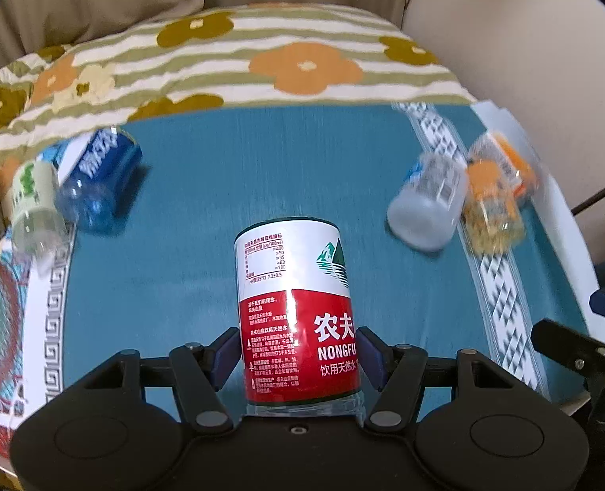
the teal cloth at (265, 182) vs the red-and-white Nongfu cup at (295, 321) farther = the teal cloth
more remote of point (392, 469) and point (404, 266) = point (404, 266)
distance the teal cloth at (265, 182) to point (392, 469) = 25 centimeters
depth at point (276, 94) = 59 centimeters
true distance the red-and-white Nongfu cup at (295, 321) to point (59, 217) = 24 centimeters
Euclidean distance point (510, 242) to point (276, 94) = 55 centimeters
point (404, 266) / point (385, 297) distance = 3 centimeters
